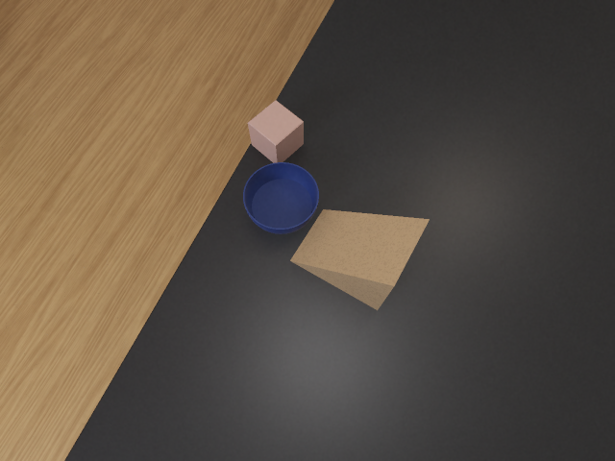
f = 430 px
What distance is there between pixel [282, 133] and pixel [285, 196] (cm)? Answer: 7 cm
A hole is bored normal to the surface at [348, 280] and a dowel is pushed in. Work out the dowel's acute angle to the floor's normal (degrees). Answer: 90°
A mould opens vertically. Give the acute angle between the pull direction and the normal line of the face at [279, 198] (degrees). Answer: 0°
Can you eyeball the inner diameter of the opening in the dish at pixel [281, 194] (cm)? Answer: 8 cm
